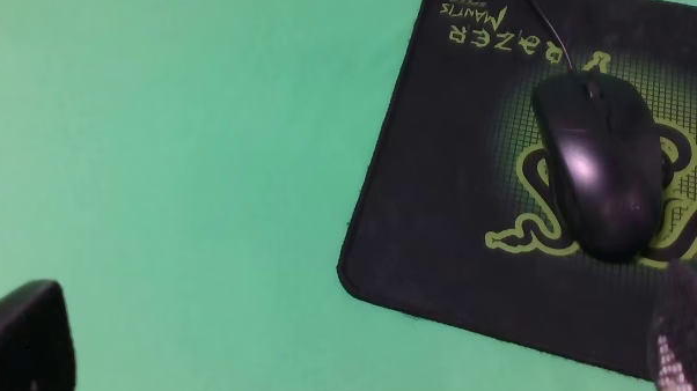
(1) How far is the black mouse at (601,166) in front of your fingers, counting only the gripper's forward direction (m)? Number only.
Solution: 0.224
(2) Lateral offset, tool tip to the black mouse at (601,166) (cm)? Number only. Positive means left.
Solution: -13.4
